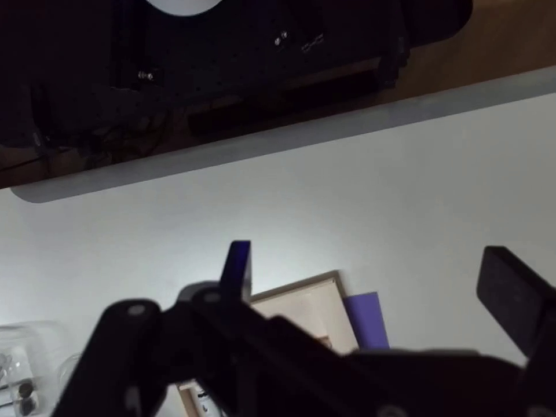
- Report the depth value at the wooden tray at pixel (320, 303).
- about 0.61 m
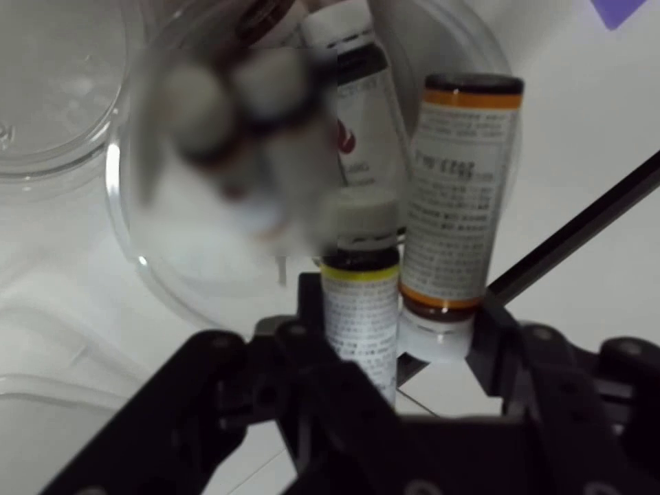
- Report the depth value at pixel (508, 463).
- about 0.09 m
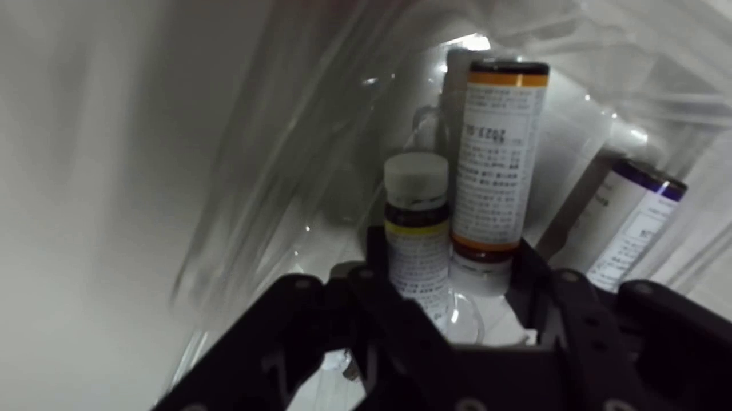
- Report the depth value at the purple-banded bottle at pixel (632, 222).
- about 0.15 m
